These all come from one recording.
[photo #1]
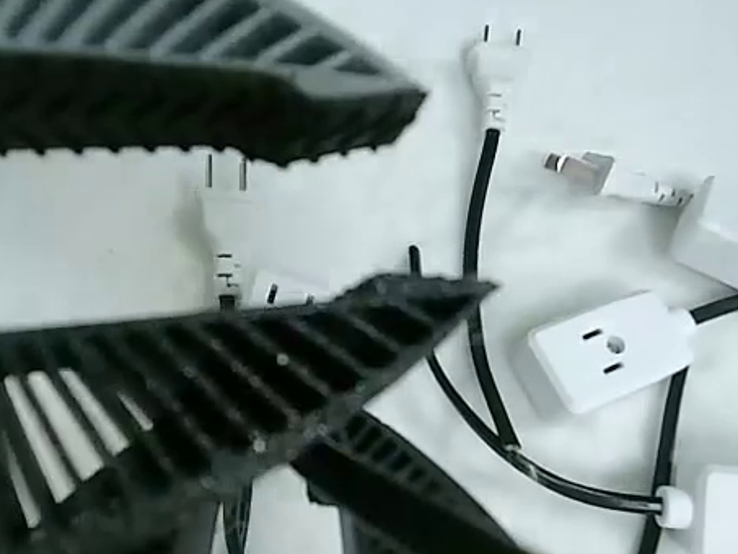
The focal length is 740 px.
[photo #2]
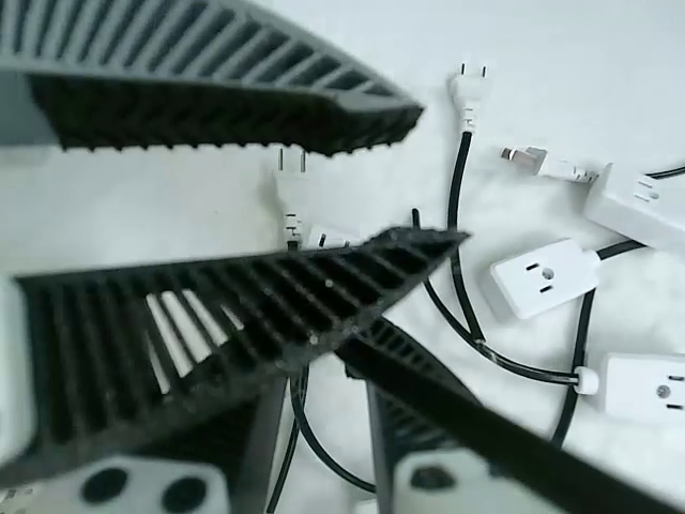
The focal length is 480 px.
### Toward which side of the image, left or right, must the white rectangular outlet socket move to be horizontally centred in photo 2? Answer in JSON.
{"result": "left"}

